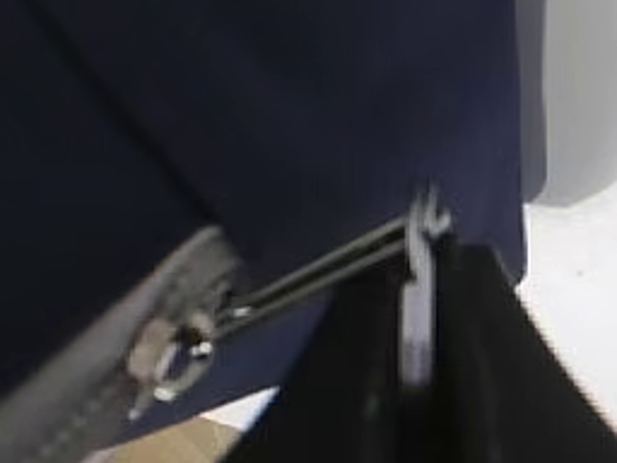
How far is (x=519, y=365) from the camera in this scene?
3.66 inches

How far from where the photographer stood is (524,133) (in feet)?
0.725

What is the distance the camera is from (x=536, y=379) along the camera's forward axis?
9.1 centimetres

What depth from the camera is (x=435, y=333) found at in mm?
101

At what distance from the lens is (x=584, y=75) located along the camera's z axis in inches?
8.00

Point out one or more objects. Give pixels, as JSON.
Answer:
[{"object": "slider", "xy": [172, 353]}]

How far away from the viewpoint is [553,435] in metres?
0.084

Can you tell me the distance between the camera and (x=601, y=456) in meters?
0.081

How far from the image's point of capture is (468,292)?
104mm
